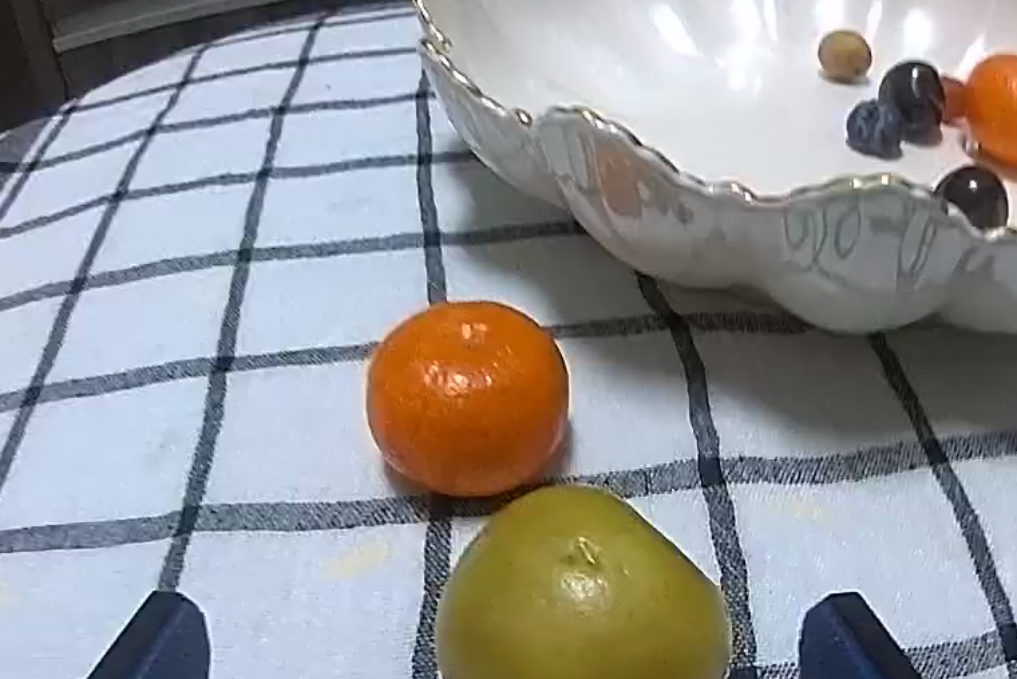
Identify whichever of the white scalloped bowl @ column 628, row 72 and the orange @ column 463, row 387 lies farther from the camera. The white scalloped bowl.
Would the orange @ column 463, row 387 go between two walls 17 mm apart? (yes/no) No.
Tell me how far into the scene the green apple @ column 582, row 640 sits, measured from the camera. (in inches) Approximately 4.4 in.
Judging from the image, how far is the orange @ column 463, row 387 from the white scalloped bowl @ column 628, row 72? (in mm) Approximately 204 mm.
